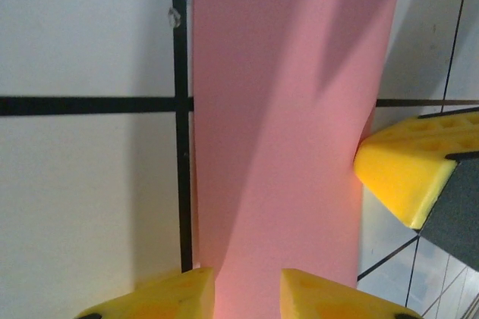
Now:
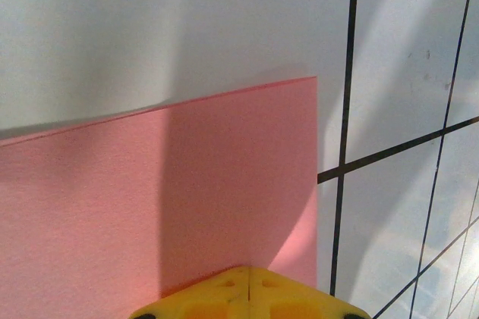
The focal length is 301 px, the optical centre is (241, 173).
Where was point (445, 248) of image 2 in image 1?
hidden
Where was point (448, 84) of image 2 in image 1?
[447, 60]
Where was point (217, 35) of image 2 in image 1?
out of view
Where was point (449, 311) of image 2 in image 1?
[443, 289]
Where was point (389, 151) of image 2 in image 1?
[403, 101]
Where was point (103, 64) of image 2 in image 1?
out of view
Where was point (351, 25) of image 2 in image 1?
out of view
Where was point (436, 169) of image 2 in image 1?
hidden
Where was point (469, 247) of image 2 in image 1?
hidden
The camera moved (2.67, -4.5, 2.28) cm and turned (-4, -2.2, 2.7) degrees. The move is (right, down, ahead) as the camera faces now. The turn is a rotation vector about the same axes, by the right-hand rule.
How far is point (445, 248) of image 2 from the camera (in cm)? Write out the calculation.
In image 1: hidden, so can't triangulate
Estimated depth ≈ 23.1 cm
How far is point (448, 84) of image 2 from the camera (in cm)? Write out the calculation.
In image 1: (447, 60)
Lens distortion: small
With the camera's turn undone = (447, 60) rotated by (4, 2.2, -2.7) degrees = (465, 21)
Shift in y = 21 - 84 = -63 px
Pixels from centre = 21 - 173 = -152 px
Depth = (focal length × move down - pixels from centre × move ahead) / shift = (301 × (-4.5) - (-152) × 2.28) / (-63) = (-1354.5 - (-346.56)) / (-63) = -1007.94 / (-63) = 16.0 cm
